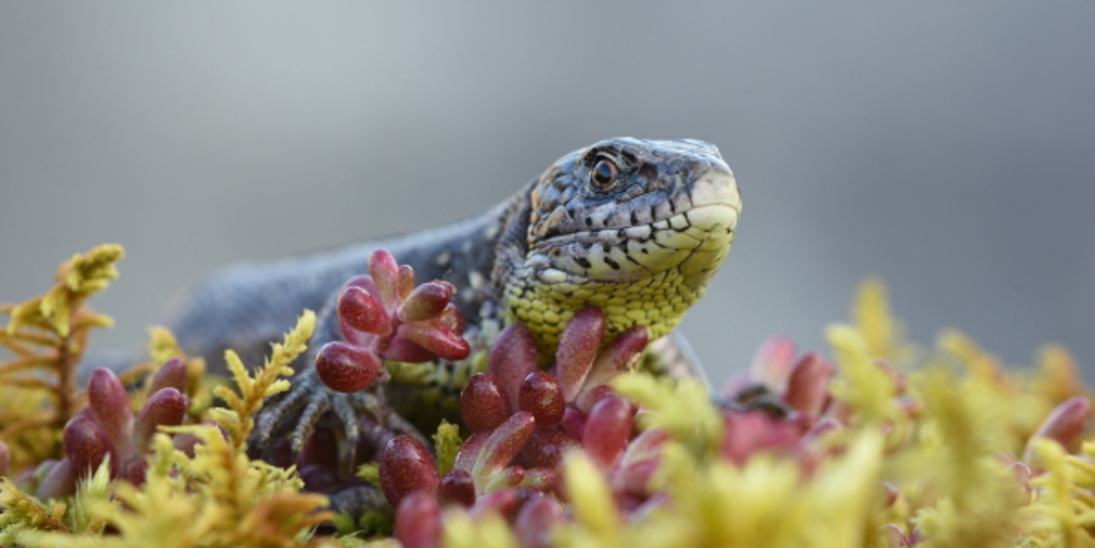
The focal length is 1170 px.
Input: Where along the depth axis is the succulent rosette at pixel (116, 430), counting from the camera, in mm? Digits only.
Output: 96
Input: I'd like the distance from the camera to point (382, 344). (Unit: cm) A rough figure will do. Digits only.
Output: 10
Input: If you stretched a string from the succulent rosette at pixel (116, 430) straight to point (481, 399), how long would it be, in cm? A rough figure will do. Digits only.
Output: 3
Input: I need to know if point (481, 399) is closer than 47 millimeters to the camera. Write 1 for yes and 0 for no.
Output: 0
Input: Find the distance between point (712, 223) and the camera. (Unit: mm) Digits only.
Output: 101
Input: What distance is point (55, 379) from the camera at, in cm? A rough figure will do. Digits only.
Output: 11
